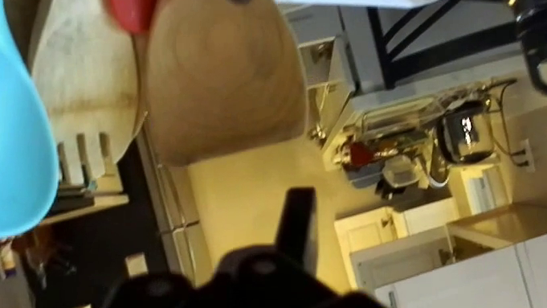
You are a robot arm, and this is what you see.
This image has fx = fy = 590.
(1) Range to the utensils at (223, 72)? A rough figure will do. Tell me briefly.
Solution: 329 mm.
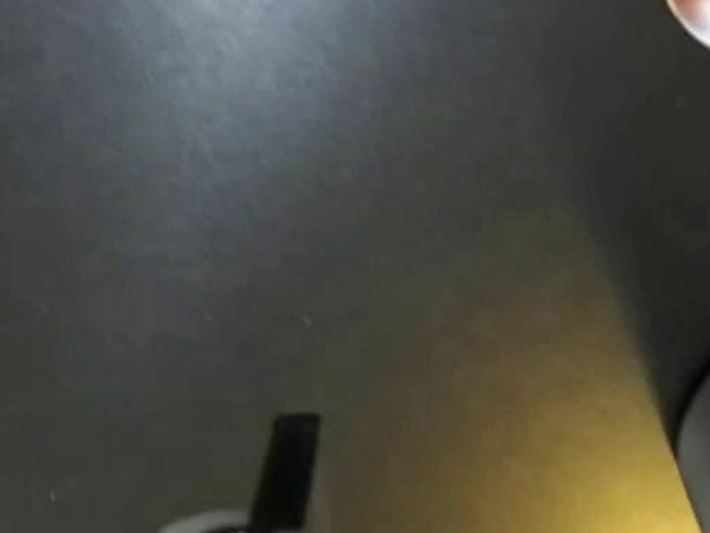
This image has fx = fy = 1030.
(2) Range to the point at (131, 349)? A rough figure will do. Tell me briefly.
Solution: 339 mm.
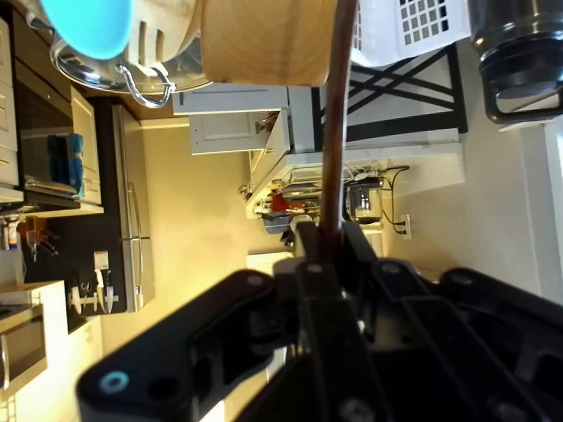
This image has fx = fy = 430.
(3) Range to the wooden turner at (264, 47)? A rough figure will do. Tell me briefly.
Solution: 273 mm.
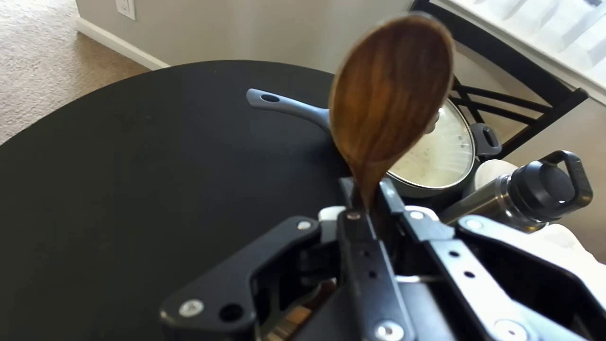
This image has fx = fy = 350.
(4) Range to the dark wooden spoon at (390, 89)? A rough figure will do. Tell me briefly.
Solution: 136 mm.
